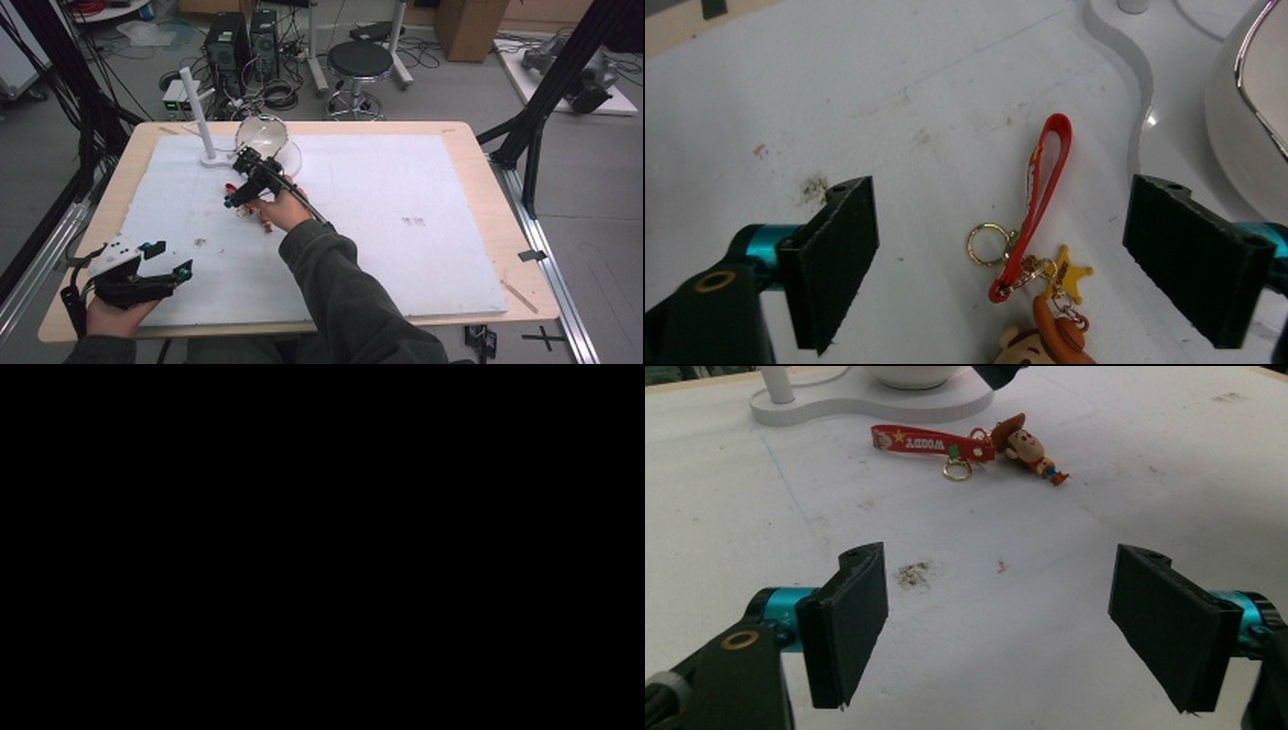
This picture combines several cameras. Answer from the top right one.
[INFO] depth offset pixel (x=932, y=62) relative to pixel (x=1126, y=156) (meters): 0.04
[INFO] pixel (x=814, y=109) observed depth (meters): 0.23
[INFO] pixel (x=1114, y=176) camera depth (meters): 0.19
[INFO] depth reading for pixel (x=1109, y=163) (meters): 0.19
[INFO] estimated depth of pixel (x=977, y=263) (meters): 0.18
[INFO] pixel (x=733, y=191) camera depth (meters): 0.21
